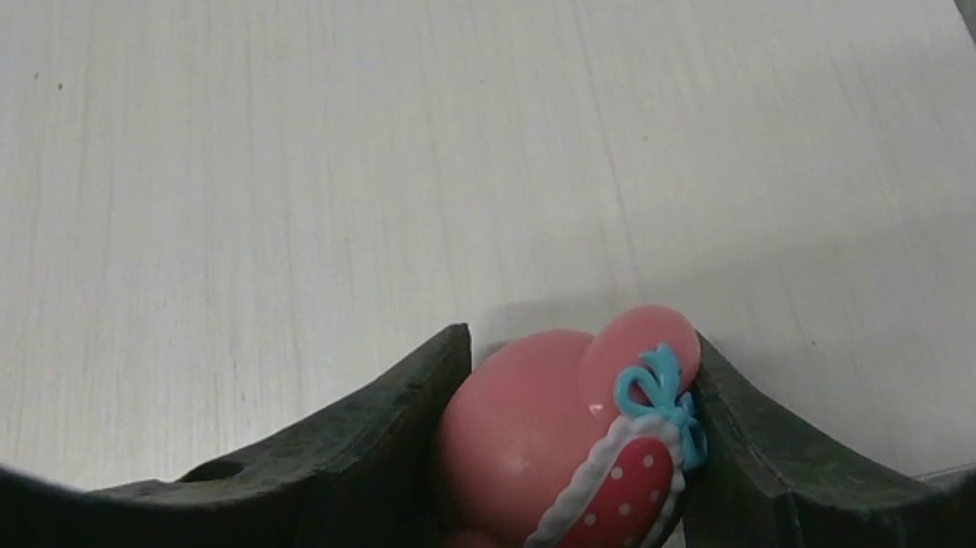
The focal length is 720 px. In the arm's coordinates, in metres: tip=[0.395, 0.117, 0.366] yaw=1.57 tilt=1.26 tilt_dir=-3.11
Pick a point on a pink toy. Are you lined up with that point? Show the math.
Pink toy: at (570, 440)
Going straight down, the gripper lands at: (573, 354)
Gap right in the picture ≈ 0.006 m
Gap up in the picture ≈ -0.025 m
Picture right, in the arm's axes = (cos(yaw), sin(yaw)) = (cos(1.57), sin(1.57)) = (0.001, 1.000)
Picture up, in the arm's axes = (-sin(yaw), cos(yaw)) = (-1.000, 0.001)
Move = gap right × picture right + gap up × picture up = 0.006 × (0.001, 1.000) + (-0.025) × (-1.000, 0.001) = (0.025, 0.006) m
New position = tip + move = (0.395, 0.117) + (0.025, 0.006) = (0.420, 0.123) m
Length of the move = √(0.025² + 0.006²) = 0.026 m
Lined up (within 0.02 m)? 0.026 ≥ 0.02, so no
